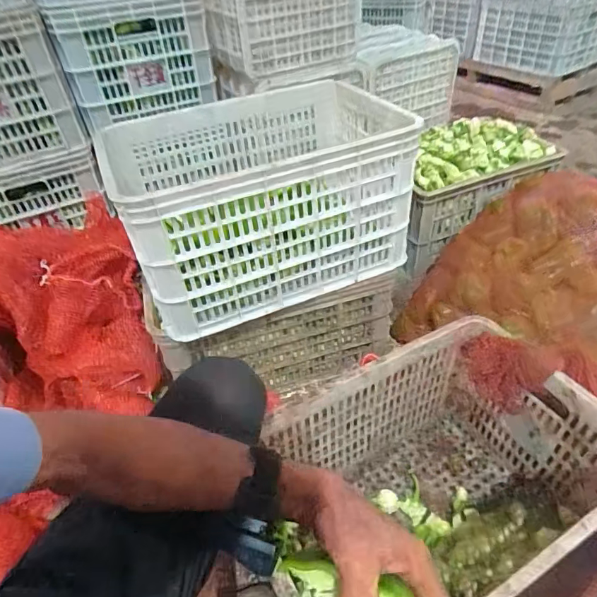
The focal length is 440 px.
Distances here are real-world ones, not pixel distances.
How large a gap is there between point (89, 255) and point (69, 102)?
333 mm

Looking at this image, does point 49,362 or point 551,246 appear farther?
point 551,246

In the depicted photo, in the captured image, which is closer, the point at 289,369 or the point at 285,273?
the point at 285,273

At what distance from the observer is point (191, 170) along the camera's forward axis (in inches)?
38.51

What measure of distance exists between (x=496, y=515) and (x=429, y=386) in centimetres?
24.4

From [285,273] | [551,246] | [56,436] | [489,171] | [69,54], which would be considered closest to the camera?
[56,436]

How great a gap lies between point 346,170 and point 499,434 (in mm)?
588

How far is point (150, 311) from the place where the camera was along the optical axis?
0.88m

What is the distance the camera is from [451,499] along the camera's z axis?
2.609 ft

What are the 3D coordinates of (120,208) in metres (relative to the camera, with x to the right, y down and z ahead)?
(-0.244, -0.123, 0.612)

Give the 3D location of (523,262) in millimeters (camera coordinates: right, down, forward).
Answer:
(543, -86, 1050)

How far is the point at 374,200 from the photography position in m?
0.78

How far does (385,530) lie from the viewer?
328 mm

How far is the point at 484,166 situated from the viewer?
113.4 centimetres

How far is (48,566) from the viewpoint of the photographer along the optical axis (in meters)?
0.37

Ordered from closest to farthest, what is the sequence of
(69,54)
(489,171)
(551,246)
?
(69,54)
(551,246)
(489,171)

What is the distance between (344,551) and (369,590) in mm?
30

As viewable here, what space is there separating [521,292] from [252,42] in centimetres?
83.0

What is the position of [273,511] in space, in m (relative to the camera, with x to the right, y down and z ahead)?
(-0.021, 0.182, 0.366)

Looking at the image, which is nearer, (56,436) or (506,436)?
(56,436)

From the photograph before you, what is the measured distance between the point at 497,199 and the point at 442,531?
797 millimetres

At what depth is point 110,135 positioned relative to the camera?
86.3 centimetres

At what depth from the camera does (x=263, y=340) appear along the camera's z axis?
2.996ft
